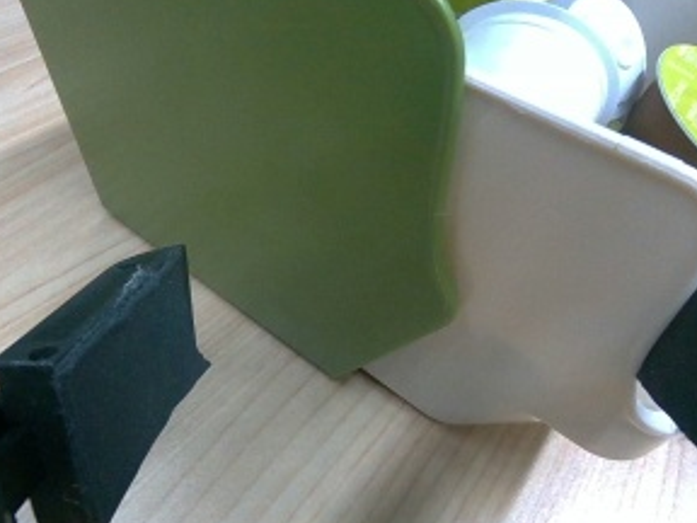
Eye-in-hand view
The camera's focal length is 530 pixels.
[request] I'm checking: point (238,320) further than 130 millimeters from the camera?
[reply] Yes
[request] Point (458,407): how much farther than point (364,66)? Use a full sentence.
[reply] Point (458,407) is farther from the camera than point (364,66) by 58 millimeters.
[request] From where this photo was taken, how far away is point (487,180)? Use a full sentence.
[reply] Point (487,180) sits 78 millimeters from the camera.
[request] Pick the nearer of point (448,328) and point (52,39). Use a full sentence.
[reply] When point (448,328) and point (52,39) are compared by distance to the camera, the closer is point (448,328).
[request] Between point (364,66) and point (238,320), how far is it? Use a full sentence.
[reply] Point (238,320) and point (364,66) are 120 millimeters apart.
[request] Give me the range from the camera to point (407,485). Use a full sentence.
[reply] The camera's distance to point (407,485) comes out to 154 millimeters.
